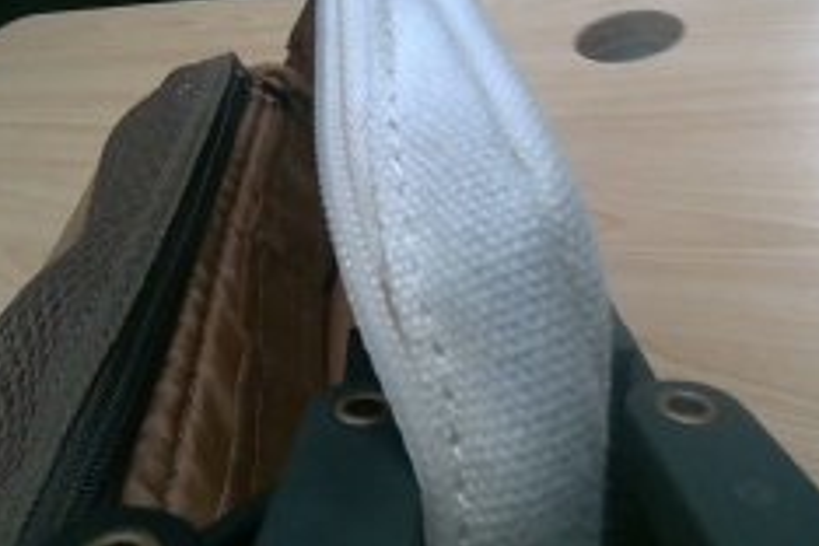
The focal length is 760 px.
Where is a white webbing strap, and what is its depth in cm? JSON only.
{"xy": [460, 229], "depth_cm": 7.2}
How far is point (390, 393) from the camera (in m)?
0.07
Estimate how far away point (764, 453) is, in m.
0.07
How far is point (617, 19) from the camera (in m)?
0.37
